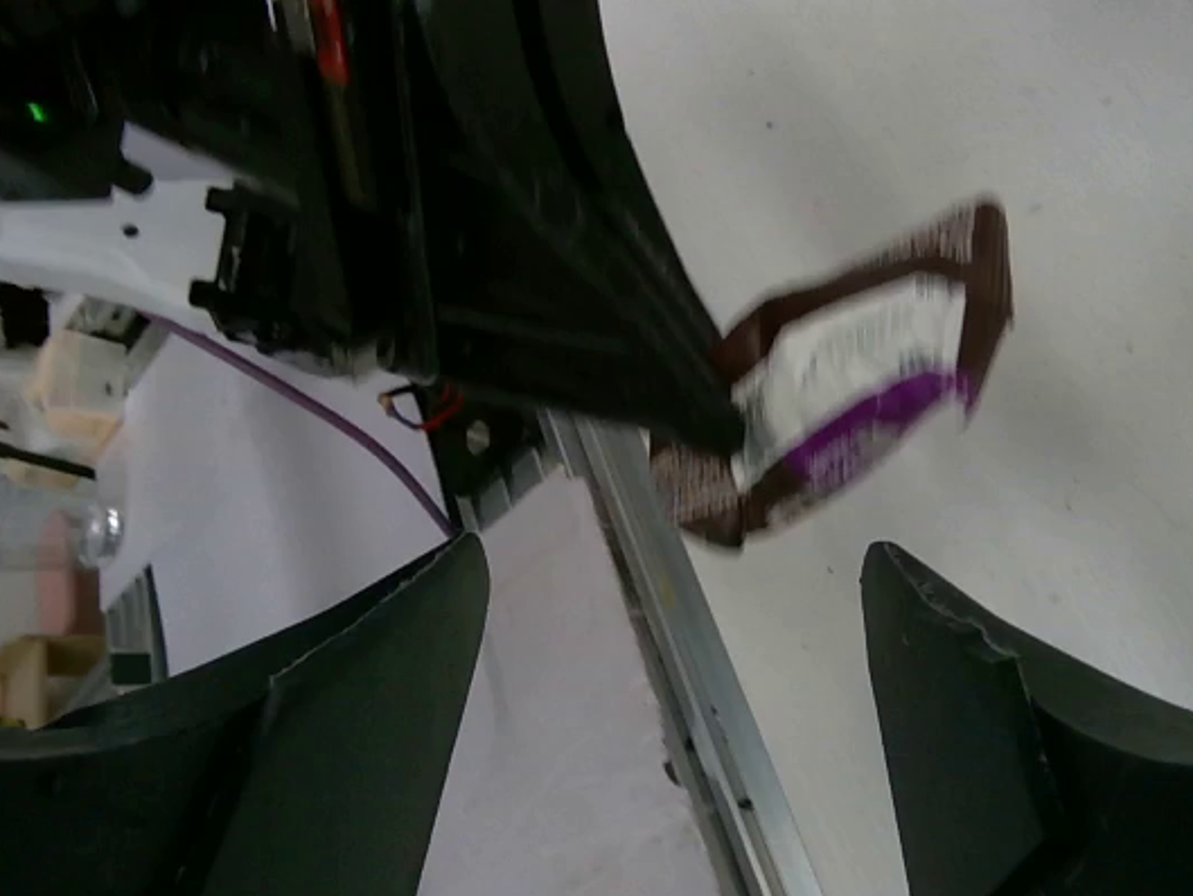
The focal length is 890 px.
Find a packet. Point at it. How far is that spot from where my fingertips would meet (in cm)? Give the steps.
Where the fingertips would meet: at (673, 559), depth ≈ 14.9 cm
Packet: at (837, 366), depth ≈ 18.9 cm
Forward = object depth - fingertip depth = 18.9 - 14.9 = 4.0 cm
Right of the fingertips ≈ 3.3 cm
Down from the fingertips ≈ -3.7 cm
Total distance = √(forward² + right² + down²) = √(4.0² + 3.3² + (-3.7)²) = 6.4 cm
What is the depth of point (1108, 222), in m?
0.311
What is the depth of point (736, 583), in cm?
38.6
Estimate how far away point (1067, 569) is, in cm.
30.0
